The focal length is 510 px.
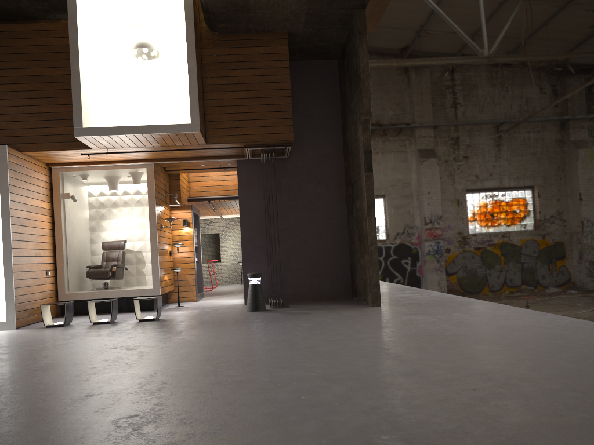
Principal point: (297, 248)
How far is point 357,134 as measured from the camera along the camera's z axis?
9289 mm

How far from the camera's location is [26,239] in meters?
9.13

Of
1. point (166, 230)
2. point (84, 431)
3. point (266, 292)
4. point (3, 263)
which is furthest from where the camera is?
point (166, 230)

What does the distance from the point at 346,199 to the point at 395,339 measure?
5745 mm

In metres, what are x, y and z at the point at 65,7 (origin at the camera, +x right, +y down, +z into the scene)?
(-4.24, -4.42, 9.41)

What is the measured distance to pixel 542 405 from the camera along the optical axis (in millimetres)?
2981

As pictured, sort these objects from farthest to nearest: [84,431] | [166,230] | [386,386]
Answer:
[166,230], [386,386], [84,431]

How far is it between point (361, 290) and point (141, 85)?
5.82 m

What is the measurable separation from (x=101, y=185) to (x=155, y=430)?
1014 centimetres

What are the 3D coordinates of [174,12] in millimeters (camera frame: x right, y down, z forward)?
(-2295, -4413, 9609)

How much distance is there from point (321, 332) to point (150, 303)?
5464mm

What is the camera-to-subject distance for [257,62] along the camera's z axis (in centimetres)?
939

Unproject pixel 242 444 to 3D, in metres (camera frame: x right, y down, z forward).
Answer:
(-0.28, 1.01, 2.63)

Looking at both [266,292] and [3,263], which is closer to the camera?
[3,263]

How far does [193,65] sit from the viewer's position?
838cm

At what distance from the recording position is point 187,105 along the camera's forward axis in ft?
33.0

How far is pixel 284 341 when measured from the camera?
5.77m

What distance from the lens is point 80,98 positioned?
27.1 ft

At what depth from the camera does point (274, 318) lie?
26.3ft

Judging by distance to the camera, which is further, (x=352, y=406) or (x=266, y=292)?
(x=266, y=292)

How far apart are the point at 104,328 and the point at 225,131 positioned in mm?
3991

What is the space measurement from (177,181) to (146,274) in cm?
231

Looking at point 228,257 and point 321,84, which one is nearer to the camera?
point 321,84
